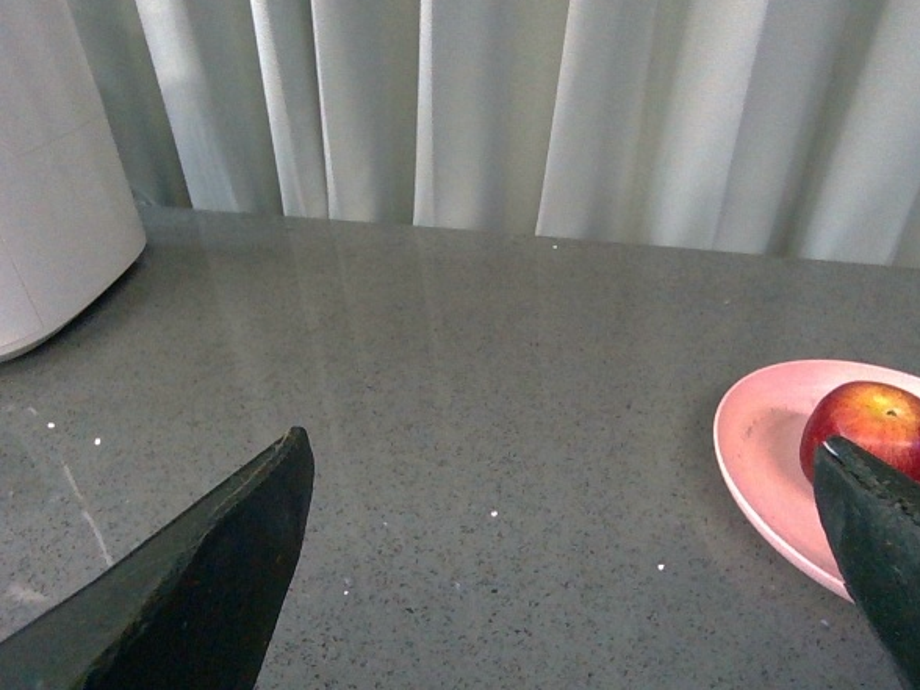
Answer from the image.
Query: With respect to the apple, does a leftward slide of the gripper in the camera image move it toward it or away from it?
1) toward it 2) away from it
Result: 2)
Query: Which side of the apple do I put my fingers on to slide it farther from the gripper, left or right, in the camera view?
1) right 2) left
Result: 2)
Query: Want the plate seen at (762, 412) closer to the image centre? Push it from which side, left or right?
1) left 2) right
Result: 2)
